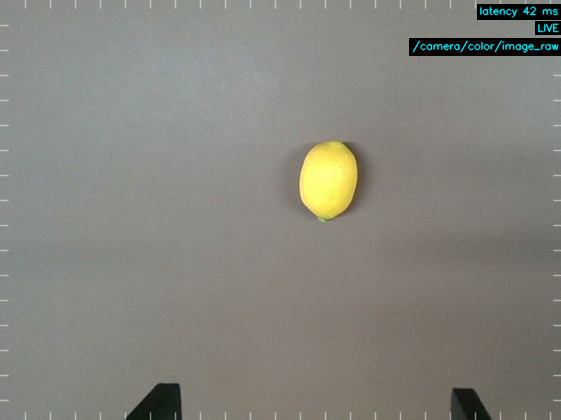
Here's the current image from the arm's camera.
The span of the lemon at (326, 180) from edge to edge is 6.3 cm.
